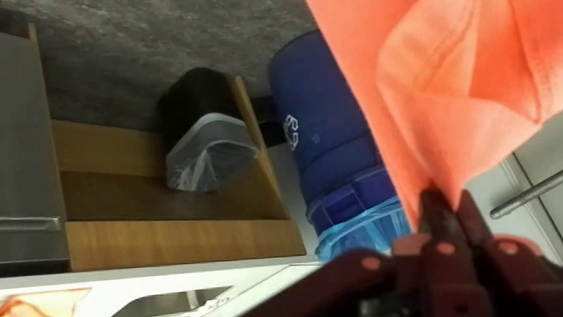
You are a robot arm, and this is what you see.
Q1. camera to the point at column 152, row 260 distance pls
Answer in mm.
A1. 1576 millimetres

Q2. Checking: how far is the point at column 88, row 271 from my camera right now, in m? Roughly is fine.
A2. 1.45 metres

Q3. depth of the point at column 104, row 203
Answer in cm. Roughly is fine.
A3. 211 centimetres

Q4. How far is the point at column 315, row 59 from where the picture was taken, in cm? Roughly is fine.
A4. 224 centimetres

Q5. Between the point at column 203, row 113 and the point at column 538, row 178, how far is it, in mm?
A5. 1379 millimetres

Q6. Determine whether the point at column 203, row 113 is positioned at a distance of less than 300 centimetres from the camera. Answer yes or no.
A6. Yes

